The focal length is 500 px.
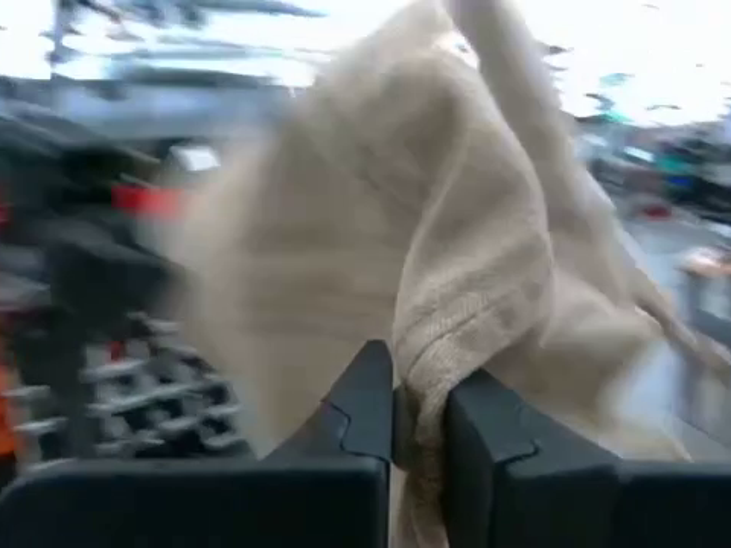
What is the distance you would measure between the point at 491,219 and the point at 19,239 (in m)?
0.255

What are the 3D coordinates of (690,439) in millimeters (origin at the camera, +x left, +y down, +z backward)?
(-1529, 778, -2310)

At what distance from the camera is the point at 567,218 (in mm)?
133

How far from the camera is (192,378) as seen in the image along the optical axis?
219.8 centimetres

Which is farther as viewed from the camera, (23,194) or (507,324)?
(23,194)

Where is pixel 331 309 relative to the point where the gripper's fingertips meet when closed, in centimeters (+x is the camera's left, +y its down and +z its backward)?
(1.8, -0.9, -2.9)

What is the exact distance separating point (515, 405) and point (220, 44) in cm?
525.4

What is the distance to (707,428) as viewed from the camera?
93.69 inches

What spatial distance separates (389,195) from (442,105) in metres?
0.026

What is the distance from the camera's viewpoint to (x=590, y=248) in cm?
13.3

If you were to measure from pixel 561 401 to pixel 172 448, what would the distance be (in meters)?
2.396

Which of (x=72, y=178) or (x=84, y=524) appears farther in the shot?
(x=72, y=178)

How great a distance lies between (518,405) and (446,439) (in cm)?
1.4

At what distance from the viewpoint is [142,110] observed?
4600 millimetres

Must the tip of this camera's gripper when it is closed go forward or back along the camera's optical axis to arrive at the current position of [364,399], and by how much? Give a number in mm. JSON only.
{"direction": "back", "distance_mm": 34}

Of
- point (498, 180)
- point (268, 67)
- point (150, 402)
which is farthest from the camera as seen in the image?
point (268, 67)

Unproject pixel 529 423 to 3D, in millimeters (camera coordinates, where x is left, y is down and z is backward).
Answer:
(-22, 21, -68)

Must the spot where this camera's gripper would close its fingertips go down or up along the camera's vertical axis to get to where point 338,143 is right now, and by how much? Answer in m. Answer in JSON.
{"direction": "up", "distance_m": 0.054}

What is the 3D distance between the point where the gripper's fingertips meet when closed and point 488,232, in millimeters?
33

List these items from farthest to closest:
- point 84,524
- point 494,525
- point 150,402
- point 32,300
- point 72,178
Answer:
point 150,402
point 72,178
point 32,300
point 494,525
point 84,524

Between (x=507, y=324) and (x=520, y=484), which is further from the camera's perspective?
(x=507, y=324)

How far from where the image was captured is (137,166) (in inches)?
12.22

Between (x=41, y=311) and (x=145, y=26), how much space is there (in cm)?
507.4

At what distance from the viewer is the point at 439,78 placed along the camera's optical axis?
0.115 m

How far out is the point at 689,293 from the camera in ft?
7.974

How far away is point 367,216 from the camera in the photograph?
132mm

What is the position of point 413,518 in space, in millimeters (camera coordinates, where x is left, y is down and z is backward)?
(-9, 44, -87)
